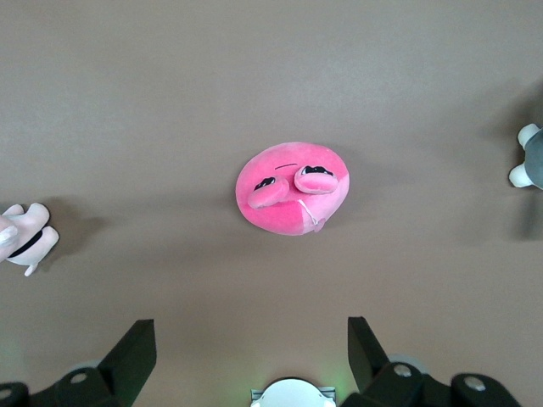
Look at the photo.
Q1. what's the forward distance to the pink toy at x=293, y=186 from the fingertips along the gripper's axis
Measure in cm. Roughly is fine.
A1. 31 cm

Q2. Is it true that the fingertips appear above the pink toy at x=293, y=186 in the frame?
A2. No

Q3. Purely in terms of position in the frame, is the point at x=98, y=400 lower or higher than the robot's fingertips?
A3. Lower

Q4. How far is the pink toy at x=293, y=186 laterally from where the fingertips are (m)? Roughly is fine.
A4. Right: 0.04 m

